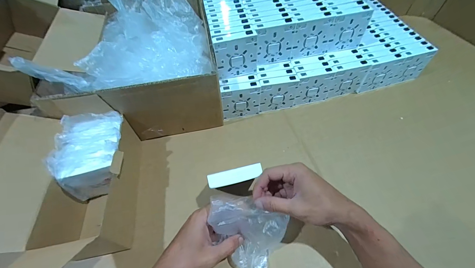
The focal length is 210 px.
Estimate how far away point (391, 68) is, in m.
0.506
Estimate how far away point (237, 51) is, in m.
0.422
